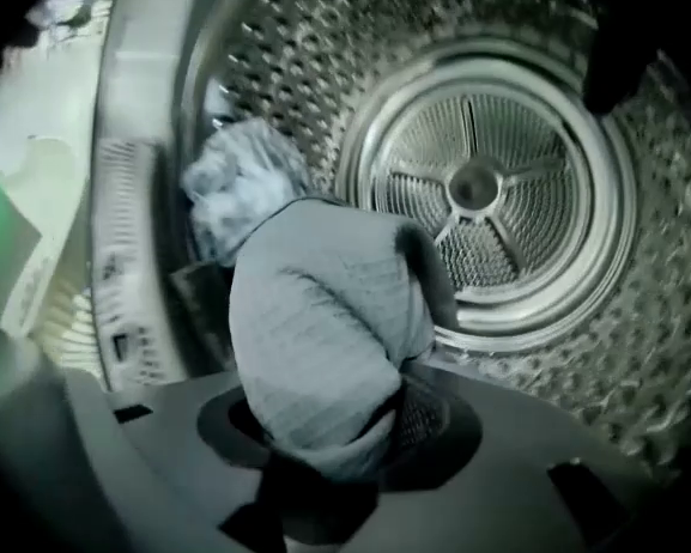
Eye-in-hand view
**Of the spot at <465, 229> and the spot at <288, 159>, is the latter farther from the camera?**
no

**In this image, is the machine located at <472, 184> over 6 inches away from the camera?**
yes

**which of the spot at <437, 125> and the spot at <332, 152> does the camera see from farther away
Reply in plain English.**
Comparing the spot at <332, 152> and the spot at <437, 125>, the more distant object is the spot at <332, 152>.

